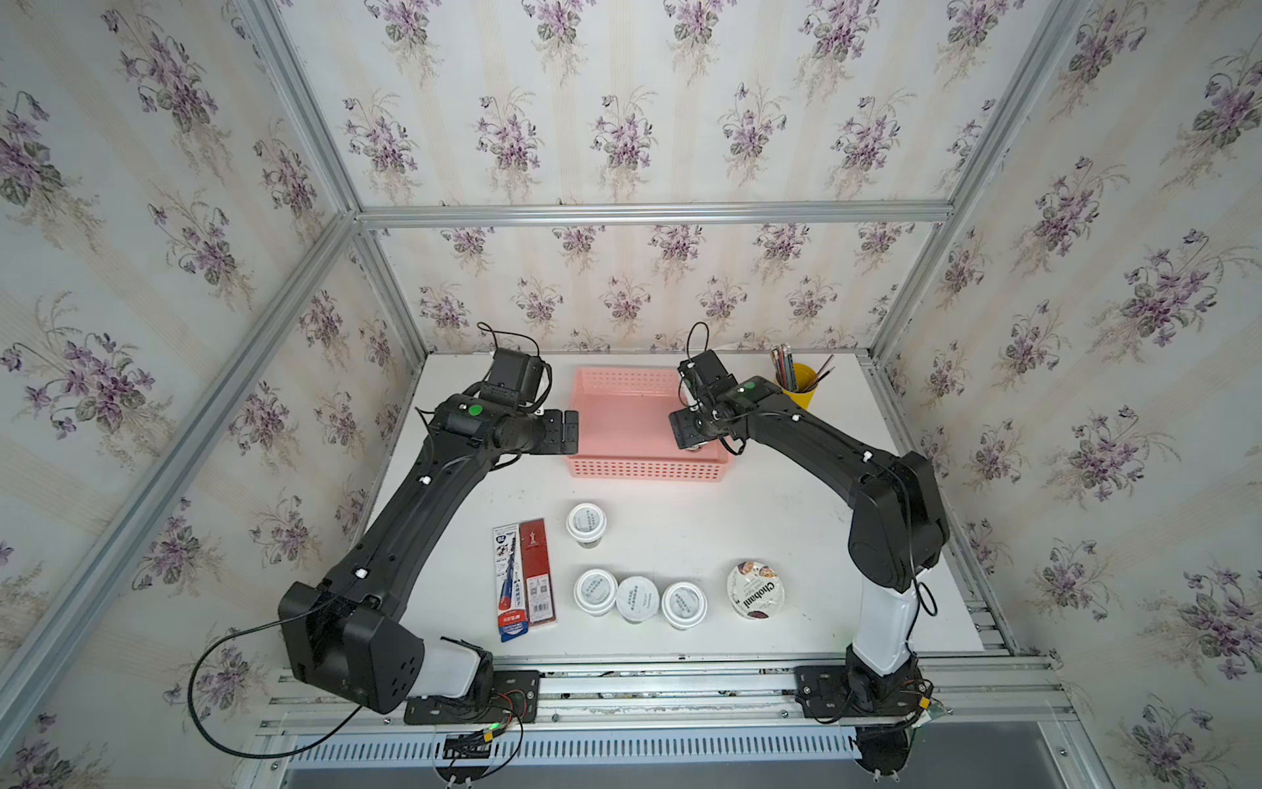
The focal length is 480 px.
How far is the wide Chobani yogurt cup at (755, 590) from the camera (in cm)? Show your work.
Edge pixels: (725, 590), (785, 590)
True size ≈ 10.3 cm
Apparent size = 785 - 725 = 60 px
Depth = focal length × true size / apparent size = 480 × 10.3 / 60 = 82.4 cm
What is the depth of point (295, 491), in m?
0.816
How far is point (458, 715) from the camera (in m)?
0.677
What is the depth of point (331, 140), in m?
0.851
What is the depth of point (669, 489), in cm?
97.7
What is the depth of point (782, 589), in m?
0.804
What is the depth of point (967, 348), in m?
0.980
